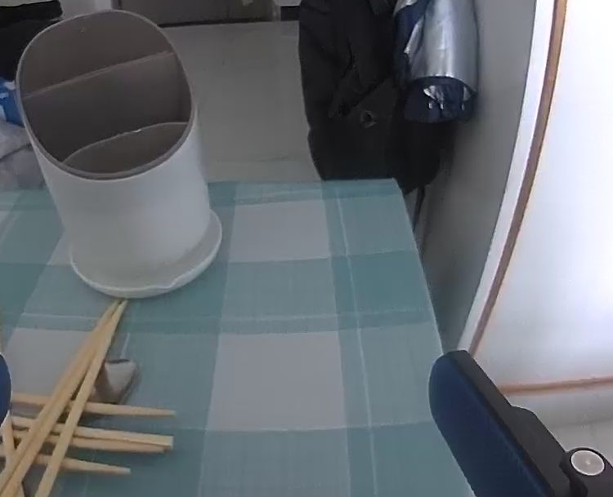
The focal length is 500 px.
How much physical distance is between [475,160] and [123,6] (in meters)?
2.423

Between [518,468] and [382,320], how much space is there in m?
0.237

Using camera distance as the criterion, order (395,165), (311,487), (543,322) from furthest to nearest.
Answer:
(395,165) → (543,322) → (311,487)

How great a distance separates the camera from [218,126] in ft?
4.673

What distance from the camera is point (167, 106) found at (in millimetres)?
310

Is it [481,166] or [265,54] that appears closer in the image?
[481,166]

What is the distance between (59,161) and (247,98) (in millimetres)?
1402

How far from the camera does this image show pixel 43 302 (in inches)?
12.64

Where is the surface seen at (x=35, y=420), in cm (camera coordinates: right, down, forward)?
(-13.9, 9.5, 22.8)

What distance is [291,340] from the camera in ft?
0.988

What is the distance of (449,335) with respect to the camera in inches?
22.47

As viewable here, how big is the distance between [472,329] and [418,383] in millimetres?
267

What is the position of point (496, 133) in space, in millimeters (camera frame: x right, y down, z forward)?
(171, -97, 417)

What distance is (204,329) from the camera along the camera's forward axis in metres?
0.308

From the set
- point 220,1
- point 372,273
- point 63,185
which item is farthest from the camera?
point 220,1

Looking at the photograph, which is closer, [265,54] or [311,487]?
[311,487]

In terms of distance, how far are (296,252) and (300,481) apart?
0.176m

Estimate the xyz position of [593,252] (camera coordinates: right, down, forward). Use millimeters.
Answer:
(290, 10, 447)

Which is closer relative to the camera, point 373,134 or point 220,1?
point 373,134

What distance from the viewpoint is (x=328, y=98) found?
21.35 inches

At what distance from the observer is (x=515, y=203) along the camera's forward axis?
1.345 feet

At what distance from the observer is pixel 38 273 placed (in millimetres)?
344

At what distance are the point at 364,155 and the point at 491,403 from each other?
0.475 meters
